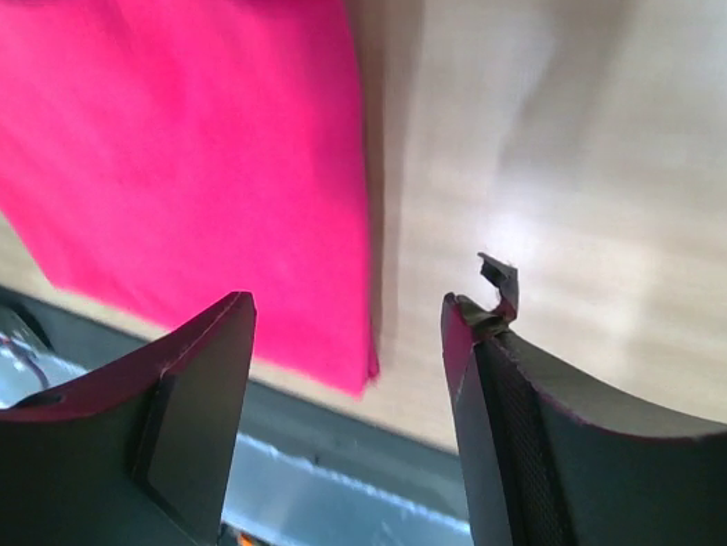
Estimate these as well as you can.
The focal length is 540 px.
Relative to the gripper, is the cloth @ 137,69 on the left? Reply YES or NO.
YES
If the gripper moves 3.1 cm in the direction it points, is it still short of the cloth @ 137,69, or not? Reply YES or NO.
YES
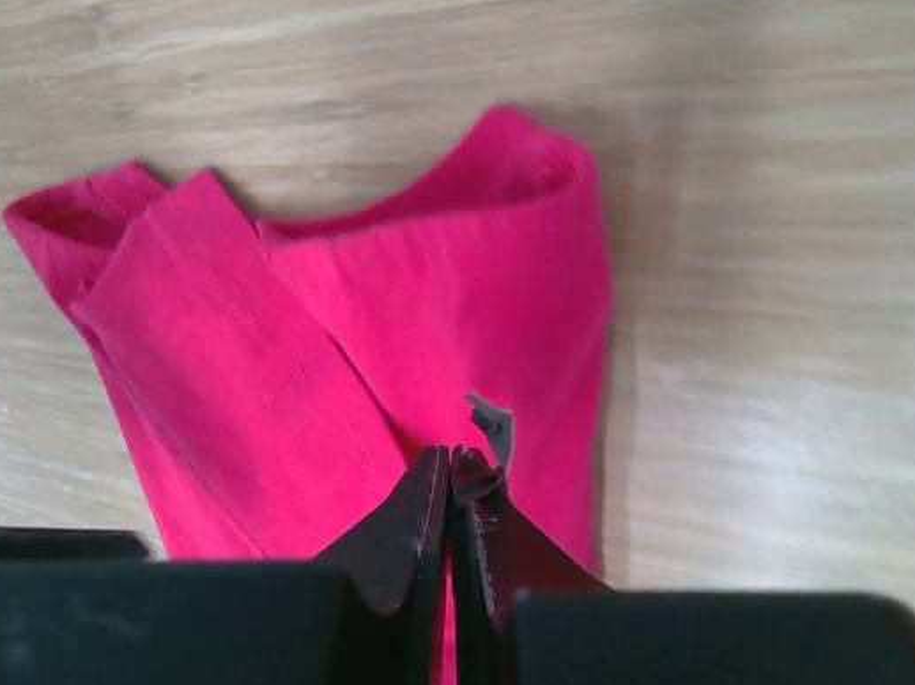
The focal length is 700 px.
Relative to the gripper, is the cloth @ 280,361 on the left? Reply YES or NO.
YES
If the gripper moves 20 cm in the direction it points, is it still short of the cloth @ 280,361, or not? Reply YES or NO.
NO
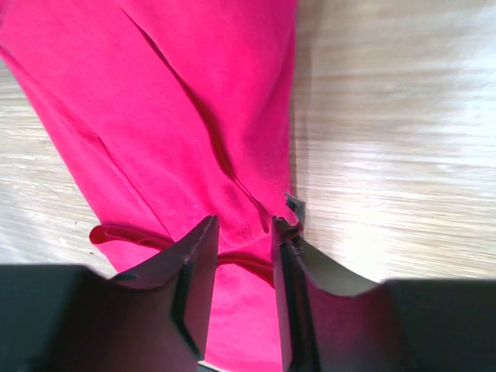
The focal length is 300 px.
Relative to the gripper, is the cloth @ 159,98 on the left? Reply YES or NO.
YES
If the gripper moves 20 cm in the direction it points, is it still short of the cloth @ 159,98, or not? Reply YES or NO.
NO
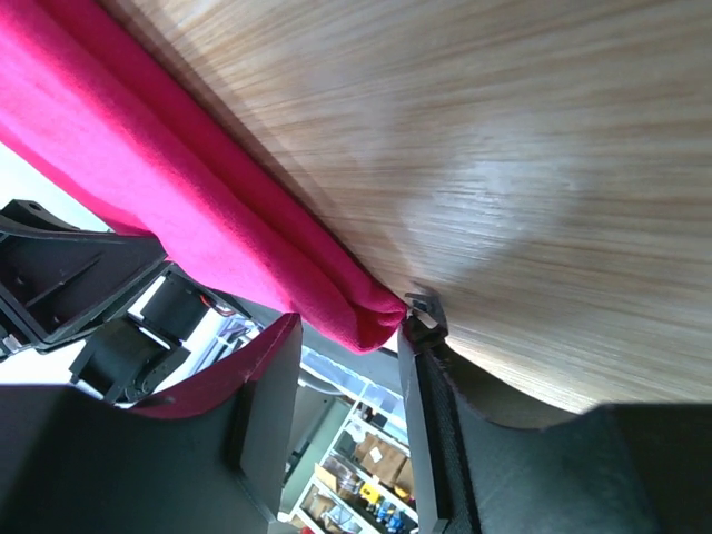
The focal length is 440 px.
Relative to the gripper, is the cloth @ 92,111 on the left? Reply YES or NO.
YES
